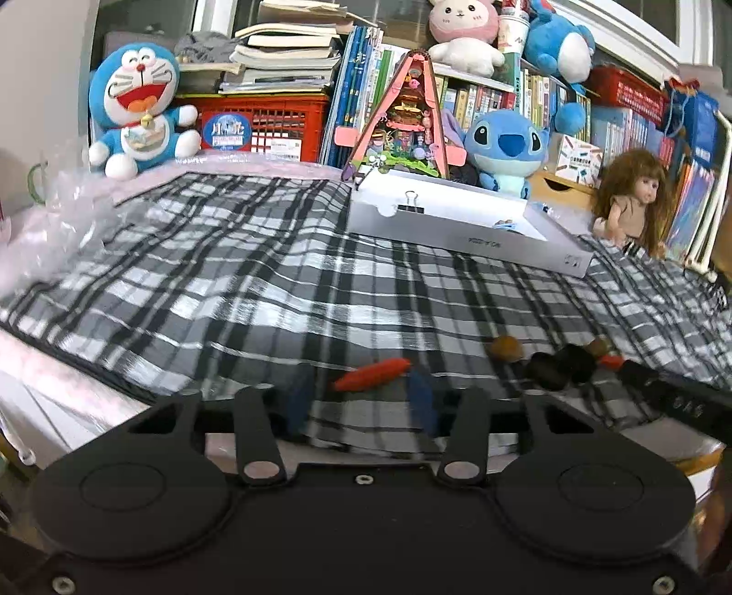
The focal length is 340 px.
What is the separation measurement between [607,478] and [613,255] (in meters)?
0.59

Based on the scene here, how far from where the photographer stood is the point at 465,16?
554mm

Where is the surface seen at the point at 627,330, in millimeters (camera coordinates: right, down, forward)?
(280, 45, 282)

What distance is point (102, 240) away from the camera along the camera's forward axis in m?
0.25

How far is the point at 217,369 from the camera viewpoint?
0.576 feet

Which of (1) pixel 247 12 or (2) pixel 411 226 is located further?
(1) pixel 247 12

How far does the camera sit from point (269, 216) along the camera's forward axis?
1.193ft

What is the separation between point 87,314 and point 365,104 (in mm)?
582

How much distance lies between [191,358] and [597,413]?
0.855 ft

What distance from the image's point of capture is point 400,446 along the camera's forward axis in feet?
0.50

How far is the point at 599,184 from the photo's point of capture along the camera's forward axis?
629mm

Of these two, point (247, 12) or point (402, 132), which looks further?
point (247, 12)

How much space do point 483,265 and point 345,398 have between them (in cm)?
22.9

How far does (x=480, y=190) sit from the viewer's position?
54.4cm

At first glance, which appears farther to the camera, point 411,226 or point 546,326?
point 411,226

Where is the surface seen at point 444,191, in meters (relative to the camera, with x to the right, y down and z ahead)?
(0.135, -0.162, 0.543)

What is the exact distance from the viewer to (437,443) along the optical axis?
0.510 ft

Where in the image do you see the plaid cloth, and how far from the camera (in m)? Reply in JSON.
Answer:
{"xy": [255, 293], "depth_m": 0.222}

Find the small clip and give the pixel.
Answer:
[411,208]
